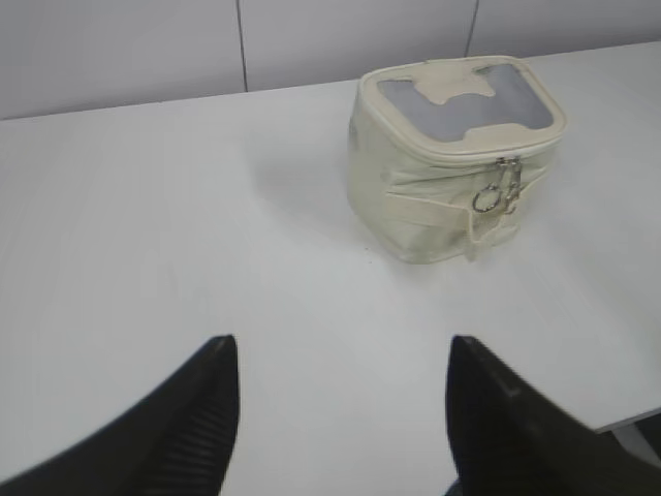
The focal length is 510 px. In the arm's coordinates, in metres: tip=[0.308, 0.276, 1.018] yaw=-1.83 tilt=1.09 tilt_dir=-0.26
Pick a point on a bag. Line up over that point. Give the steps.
Bag: pixel (454, 155)
Going straight down, the gripper lands: below the image
Error right in the image ≈ 0.093 m
Error up in the image ≈ 0.255 m
Image right, in the arm's axes = (cos(yaw), sin(yaw)) = (cos(-1.83), sin(-1.83)) = (-0.256, -0.967)
Image up, in the arm's axes = (-sin(yaw), cos(yaw)) = (0.967, -0.256)
Move = error right × image right + error up × image up = 0.093 × (-0.256, -0.967) + 0.255 × (0.967, -0.256) = (0.223, -0.155) m
Goal = tip + move = (0.308, 0.276) + (0.223, -0.155) = (0.531, 0.121) m
Length of the move = √(0.223² + (-0.155)²) = 0.272 m
Lined up to begin with (within 0.02 m)? 0.272 ≥ 0.02, so no
